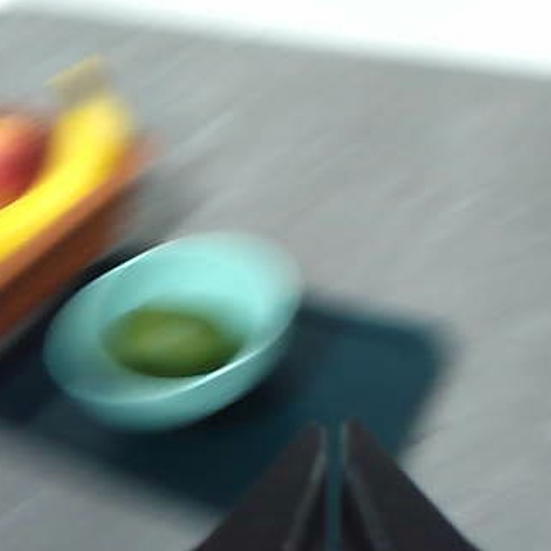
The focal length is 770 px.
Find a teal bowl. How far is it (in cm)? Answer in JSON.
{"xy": [231, 275], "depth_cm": 47.7}
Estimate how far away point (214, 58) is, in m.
0.803
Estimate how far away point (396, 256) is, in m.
0.541
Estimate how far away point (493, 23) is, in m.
0.731
